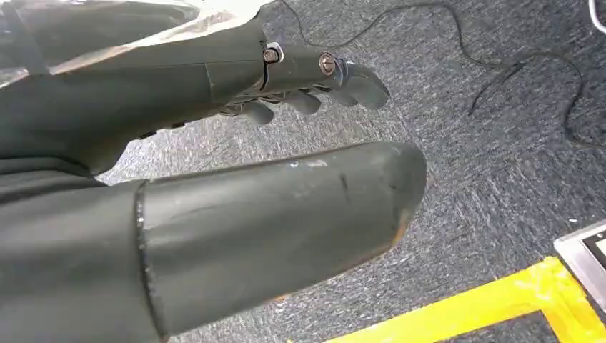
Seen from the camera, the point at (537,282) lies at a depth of 0.502 metres.
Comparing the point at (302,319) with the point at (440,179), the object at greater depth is the point at (302,319).
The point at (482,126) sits 0.591 metres from the camera.
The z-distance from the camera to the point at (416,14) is 0.720 metres.
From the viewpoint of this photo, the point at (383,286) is 0.633 metres away.
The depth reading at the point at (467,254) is 0.562 metres.
